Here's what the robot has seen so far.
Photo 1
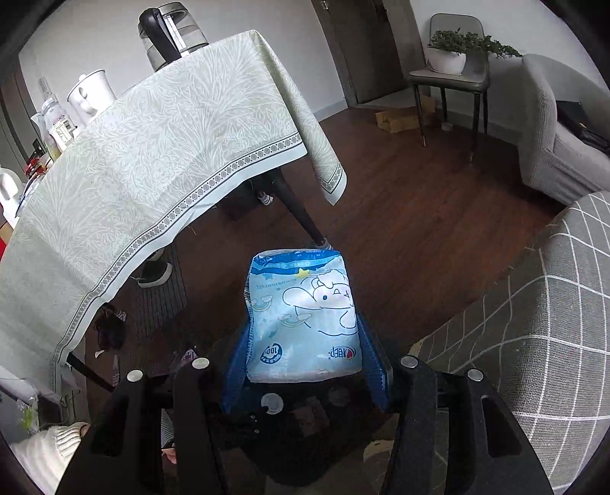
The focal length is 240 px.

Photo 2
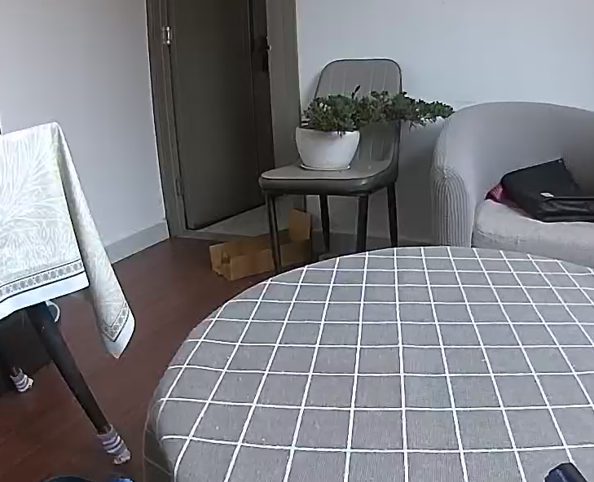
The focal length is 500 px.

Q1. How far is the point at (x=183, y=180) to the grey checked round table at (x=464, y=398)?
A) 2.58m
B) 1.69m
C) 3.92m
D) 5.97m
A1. A) 2.58m

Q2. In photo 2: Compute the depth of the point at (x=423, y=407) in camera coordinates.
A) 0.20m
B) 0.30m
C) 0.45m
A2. B) 0.30m

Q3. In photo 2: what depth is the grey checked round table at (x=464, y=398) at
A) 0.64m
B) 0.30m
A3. B) 0.30m

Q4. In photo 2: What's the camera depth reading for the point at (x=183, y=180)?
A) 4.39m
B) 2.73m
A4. B) 2.73m

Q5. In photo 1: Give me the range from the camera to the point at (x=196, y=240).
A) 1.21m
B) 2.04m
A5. A) 1.21m

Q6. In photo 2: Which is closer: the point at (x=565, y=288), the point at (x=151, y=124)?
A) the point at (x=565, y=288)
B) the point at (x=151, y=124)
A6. A) the point at (x=565, y=288)

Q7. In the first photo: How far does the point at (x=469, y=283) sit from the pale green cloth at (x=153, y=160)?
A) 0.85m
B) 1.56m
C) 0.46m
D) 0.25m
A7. A) 0.85m

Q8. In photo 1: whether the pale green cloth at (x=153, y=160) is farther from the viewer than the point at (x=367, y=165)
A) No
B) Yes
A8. A) No

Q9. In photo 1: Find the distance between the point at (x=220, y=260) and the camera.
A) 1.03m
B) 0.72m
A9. A) 1.03m

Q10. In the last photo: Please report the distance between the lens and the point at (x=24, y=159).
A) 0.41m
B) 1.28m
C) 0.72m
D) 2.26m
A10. C) 0.72m

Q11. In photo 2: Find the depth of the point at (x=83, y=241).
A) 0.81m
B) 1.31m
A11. A) 0.81m

